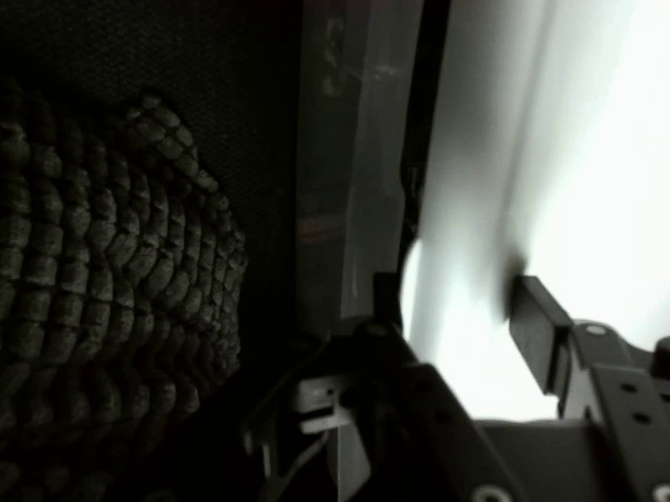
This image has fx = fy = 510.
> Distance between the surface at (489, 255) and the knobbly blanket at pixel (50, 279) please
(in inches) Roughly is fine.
6
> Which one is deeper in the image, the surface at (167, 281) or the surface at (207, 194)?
surface at (207, 194)
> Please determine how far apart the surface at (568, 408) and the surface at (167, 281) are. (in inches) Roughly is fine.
7
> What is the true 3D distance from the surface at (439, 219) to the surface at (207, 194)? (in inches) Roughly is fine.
7
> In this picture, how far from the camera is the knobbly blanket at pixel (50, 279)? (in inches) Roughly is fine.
7
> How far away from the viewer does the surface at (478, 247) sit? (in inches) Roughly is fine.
7
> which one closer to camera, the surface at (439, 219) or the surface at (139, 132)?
surface at (439, 219)
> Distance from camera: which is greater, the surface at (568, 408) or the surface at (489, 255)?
surface at (489, 255)
